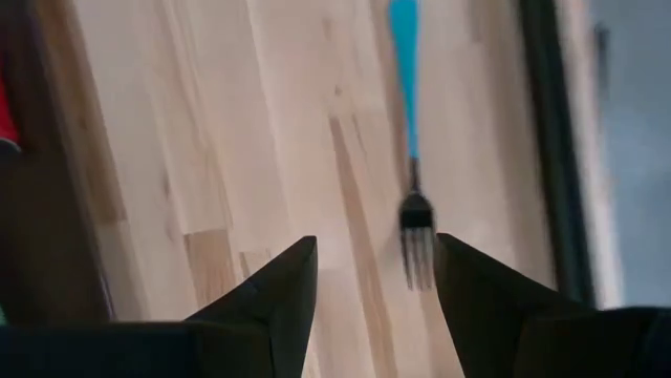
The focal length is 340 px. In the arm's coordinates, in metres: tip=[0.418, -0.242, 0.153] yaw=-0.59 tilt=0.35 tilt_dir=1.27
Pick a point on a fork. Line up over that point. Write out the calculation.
Fork: pixel (415, 211)
Spot straight below the gripper: (377, 211)
Offset right in the image ≈ 0.028 m
Offset up in the image ≈ 0.001 m
Image right, in the arm's axes = (cos(yaw), sin(yaw)) = (cos(-0.59), sin(-0.59)) = (0.831, -0.556)
Image up, in the arm's axes = (-sin(yaw), cos(yaw)) = (0.556, 0.831)
Move = offset right × image right + offset up × image up = 0.028 × (0.831, -0.556) + 0.001 × (0.556, 0.831) = (0.024, -0.015) m
Goal = tip + move = (0.418, -0.242) + (0.024, -0.015) = (0.442, -0.257) m
Length of the move = √(0.024² + (-0.015)²) = 0.028 m
Lined up already (within 0.02 m)? 0.028 ≥ 0.02, so no
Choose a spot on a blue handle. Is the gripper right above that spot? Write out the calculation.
Blue handle: pixel (402, 16)
Spot straight below the gripper: (377, 211)
Offset right in the image ≈ 0.017 m
Offset up in the image ≈ 0.139 m
Image right, in the arm's axes = (cos(yaw), sin(yaw)) = (cos(-0.59), sin(-0.59)) = (0.831, -0.556)
Image up, in the arm's axes = (-sin(yaw), cos(yaw)) = (0.556, 0.831)
Move = offset right × image right + offset up × image up = 0.017 × (0.831, -0.556) + 0.139 × (0.556, 0.831) = (0.091, 0.106) m
Goal = tip + move = (0.418, -0.242) + (0.091, 0.106) = (0.509, -0.136) m
Length of the move = √(0.091² + 0.106²) = 0.140 m
Lined up (within 0.02 m)? 0.140 ≥ 0.02, so no
